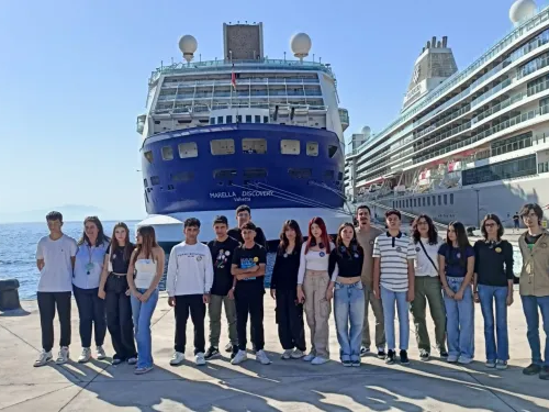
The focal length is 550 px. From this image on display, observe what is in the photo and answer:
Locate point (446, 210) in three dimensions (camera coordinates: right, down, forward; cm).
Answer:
(1385, 35, 4392)

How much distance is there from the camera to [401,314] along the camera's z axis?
555cm

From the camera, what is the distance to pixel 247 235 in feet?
18.9

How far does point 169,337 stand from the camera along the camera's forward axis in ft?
22.7

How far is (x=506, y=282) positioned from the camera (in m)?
5.29

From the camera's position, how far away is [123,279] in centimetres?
574

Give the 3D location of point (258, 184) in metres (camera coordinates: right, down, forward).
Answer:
(-0.64, -0.89, 22.25)

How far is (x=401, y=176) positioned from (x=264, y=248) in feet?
190

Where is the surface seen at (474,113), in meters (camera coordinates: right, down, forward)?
(15.69, -7.22, 42.58)

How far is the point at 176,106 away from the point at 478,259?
26.9 metres

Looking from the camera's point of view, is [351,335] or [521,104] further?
[521,104]

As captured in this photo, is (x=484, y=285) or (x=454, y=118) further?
(x=454, y=118)

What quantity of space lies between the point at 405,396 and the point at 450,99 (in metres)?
46.7

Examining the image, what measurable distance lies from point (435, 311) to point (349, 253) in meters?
1.15

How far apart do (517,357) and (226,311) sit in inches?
123

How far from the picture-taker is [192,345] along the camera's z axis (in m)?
6.55

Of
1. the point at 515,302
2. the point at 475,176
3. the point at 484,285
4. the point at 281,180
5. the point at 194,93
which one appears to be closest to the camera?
the point at 484,285

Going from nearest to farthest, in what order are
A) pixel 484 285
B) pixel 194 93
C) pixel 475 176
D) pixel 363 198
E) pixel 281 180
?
pixel 484 285 < pixel 281 180 < pixel 194 93 < pixel 475 176 < pixel 363 198

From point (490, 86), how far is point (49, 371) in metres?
40.1

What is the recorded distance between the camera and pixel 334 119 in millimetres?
30460

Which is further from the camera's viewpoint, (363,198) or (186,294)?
(363,198)

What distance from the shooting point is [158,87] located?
31541 millimetres

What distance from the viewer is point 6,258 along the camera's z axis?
40.0 metres
